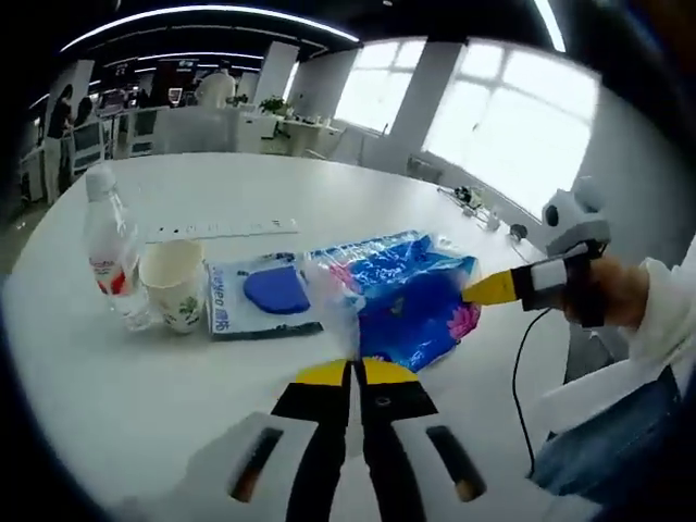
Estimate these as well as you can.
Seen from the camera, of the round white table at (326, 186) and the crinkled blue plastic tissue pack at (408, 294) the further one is the round white table.
